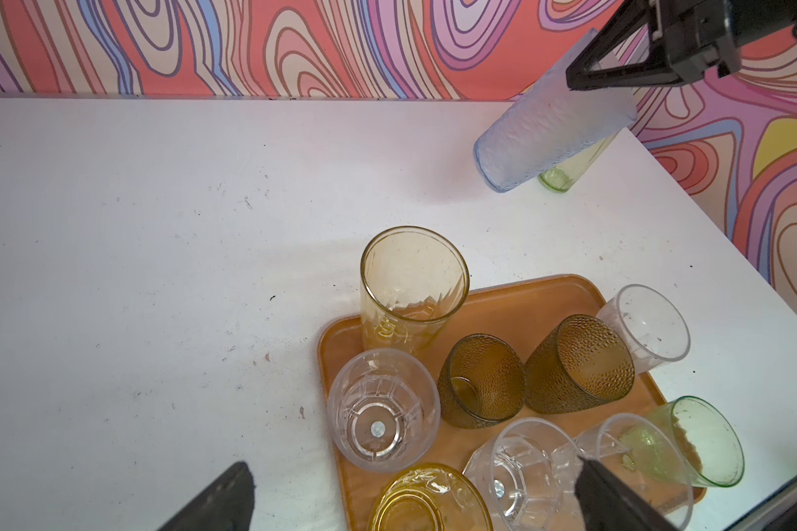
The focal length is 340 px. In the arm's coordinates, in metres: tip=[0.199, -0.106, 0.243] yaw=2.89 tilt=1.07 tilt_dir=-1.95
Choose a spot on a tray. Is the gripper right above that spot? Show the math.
Tray: at (516, 311)
Going straight down, the gripper lands at: (351, 518)
Error right in the picture ≈ 0.191 m
Error up in the picture ≈ 0.209 m
Picture right, in the arm's axes = (cos(yaw), sin(yaw)) = (cos(2.89), sin(2.89)) = (-0.969, 0.249)
Picture up, in the arm's axes = (-sin(yaw), cos(yaw)) = (-0.249, -0.969)
Move = error right × picture right + error up × picture up = 0.191 × (-0.969, 0.249) + 0.209 × (-0.249, -0.969) = (-0.237, -0.155) m
Goal = tip + move = (0.199, -0.106) + (-0.237, -0.155) = (-0.038, -0.261) m
Distance to move = √((-0.237)² + (-0.155)²) = 0.283 m
Lined up (within 0.02 m)? 0.283 ≥ 0.02, so no
